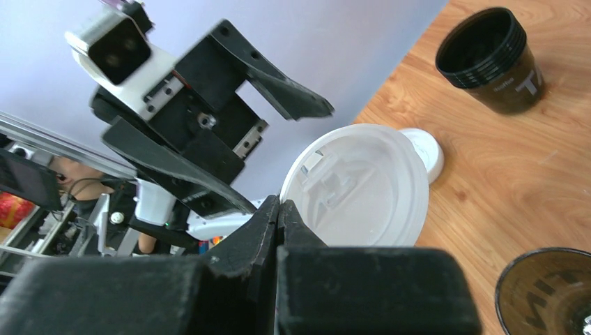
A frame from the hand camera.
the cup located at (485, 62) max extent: 138 millimetres
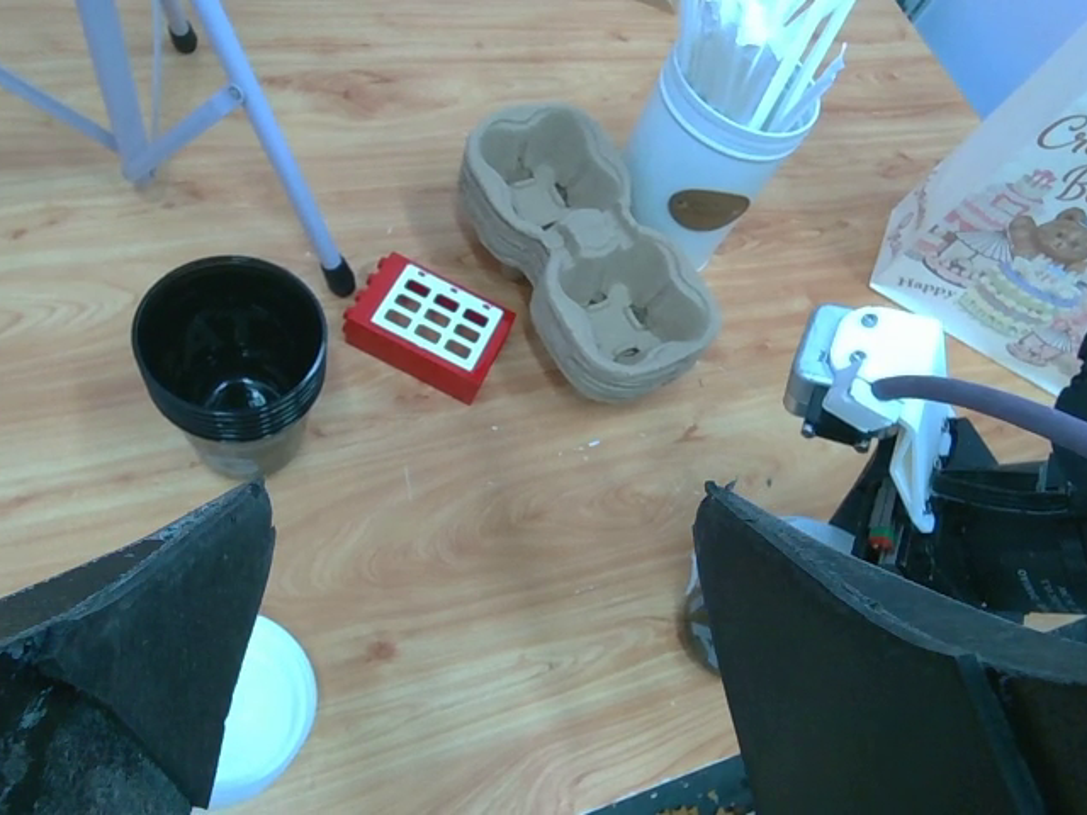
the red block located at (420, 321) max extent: 98 millimetres
